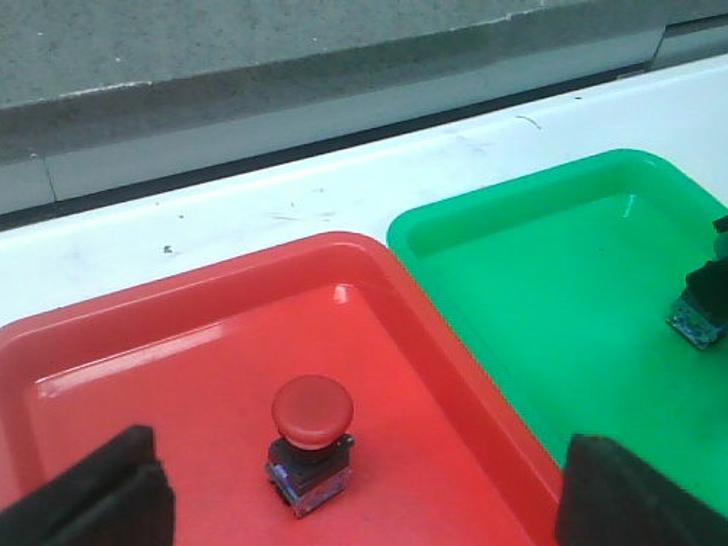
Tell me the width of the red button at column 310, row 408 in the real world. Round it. about 4 cm
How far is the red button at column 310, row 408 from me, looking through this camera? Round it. about 33 cm
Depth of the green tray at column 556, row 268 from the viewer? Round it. about 53 cm
